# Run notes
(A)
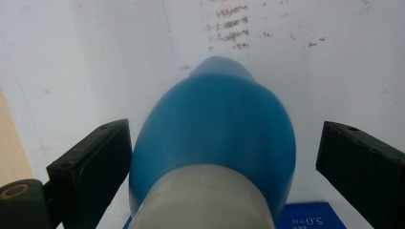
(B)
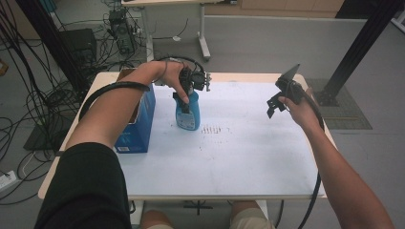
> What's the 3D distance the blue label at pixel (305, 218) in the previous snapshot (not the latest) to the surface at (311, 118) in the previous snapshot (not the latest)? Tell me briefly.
About 4.3 inches.
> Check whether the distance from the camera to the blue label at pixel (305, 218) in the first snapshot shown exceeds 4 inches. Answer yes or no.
yes
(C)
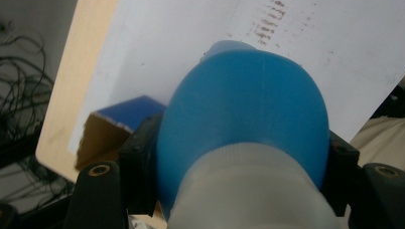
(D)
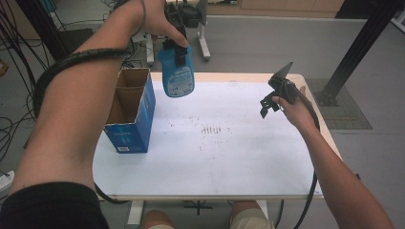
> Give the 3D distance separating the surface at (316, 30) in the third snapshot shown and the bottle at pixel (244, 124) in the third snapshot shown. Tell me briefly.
15.1 inches or so.
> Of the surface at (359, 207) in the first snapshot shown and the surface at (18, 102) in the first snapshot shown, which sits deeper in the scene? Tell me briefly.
The surface at (18, 102) in the first snapshot shown is further.
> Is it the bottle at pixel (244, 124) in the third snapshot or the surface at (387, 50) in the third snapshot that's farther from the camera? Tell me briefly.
The surface at (387, 50) in the third snapshot is further.
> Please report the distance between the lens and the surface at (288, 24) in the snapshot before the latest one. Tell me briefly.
That's 14.8 inches.
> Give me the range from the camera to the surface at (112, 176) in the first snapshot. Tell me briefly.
Approximately 3.0 inches.
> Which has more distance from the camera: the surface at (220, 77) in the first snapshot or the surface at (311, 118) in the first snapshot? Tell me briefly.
Probably the surface at (311, 118) in the first snapshot.
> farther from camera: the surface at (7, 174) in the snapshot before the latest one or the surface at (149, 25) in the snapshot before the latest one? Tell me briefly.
I think the surface at (7, 174) in the snapshot before the latest one.
